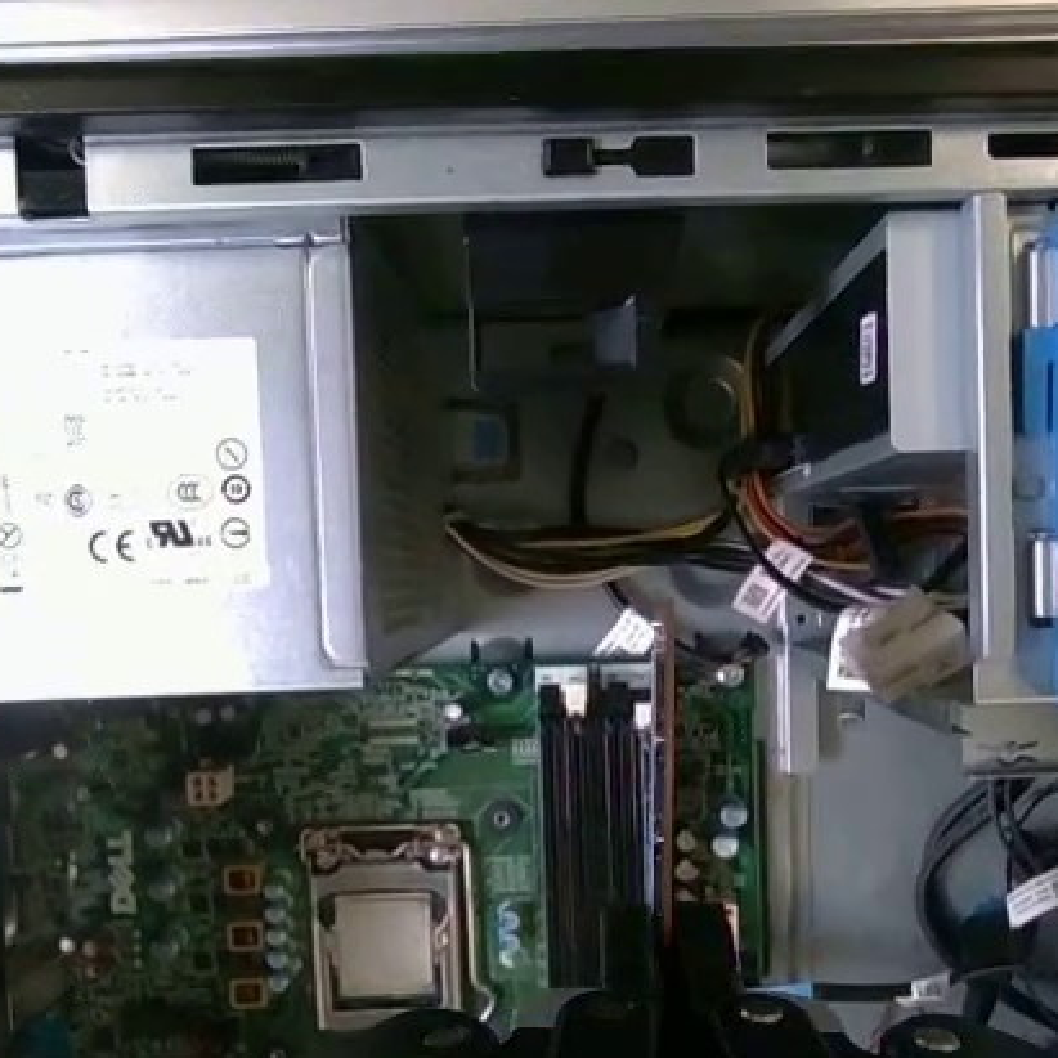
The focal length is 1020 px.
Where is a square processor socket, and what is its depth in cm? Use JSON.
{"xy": [389, 886], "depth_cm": 32.0}
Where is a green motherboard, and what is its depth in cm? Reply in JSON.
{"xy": [269, 873], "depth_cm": 32.2}
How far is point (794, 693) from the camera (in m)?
0.327
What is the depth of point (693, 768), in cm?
32.3
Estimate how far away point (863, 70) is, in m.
0.158
